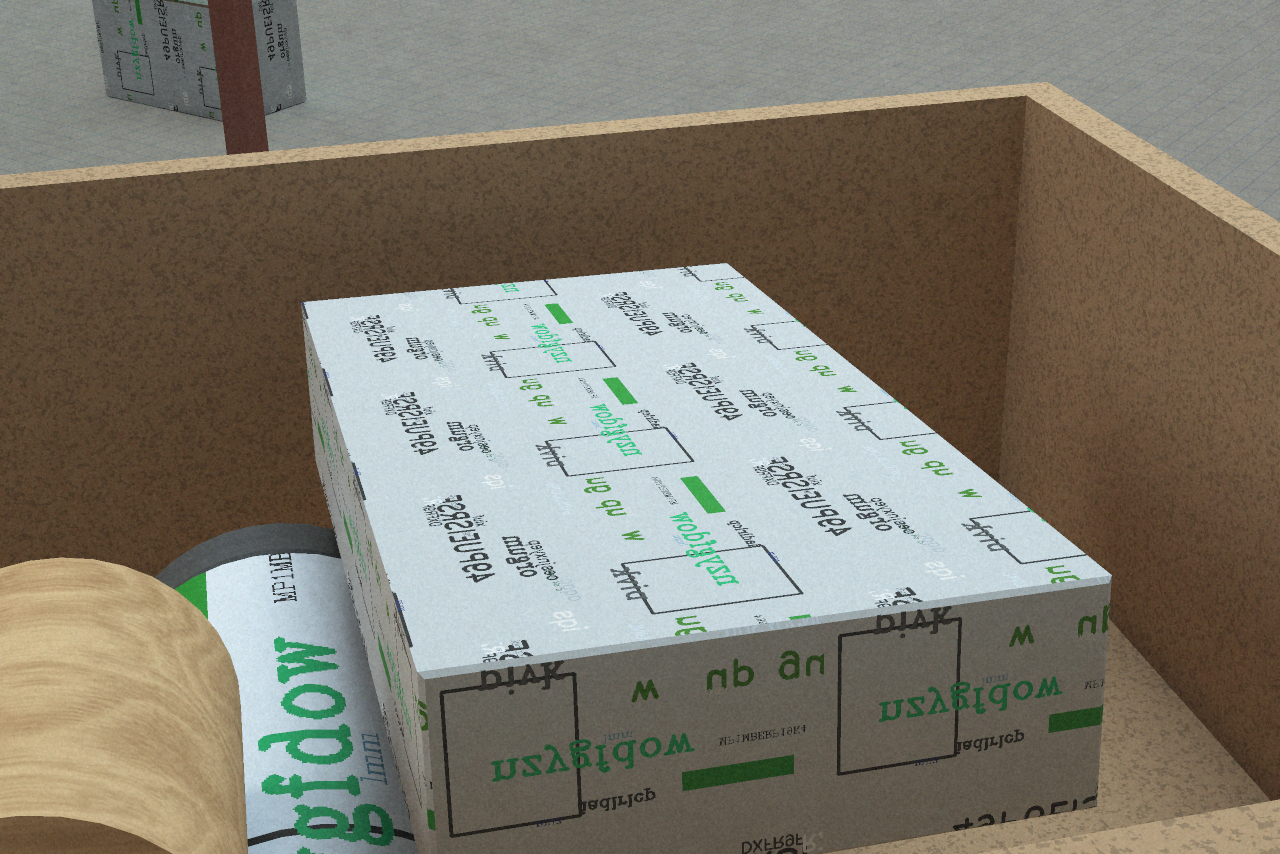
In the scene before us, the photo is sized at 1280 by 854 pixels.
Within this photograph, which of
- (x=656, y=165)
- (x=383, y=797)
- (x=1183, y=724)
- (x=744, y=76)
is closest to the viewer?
(x=383, y=797)

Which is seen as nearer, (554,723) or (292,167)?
(554,723)

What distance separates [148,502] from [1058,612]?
0.913 feet

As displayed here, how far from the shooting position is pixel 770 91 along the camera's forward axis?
373.5 cm

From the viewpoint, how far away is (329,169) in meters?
0.441

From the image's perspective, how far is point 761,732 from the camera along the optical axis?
25.2 centimetres

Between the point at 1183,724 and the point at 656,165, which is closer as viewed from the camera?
the point at 1183,724

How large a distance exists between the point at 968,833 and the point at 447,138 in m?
0.206

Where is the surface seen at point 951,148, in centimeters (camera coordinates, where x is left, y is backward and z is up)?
(-8.1, -47.7, 7.3)

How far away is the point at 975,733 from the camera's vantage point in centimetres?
26.1

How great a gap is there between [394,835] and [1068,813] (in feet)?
0.562

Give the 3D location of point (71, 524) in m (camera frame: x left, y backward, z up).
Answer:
(0.144, -0.464, -0.025)

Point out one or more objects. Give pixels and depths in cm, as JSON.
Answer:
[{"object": "box", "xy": [686, 579], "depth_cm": 26.2}]

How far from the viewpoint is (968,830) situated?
0.391 metres

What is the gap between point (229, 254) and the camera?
44.4cm

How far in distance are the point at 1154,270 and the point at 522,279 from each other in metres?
0.154

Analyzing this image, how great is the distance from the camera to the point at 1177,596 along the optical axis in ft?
1.405

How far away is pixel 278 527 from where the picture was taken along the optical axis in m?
0.377
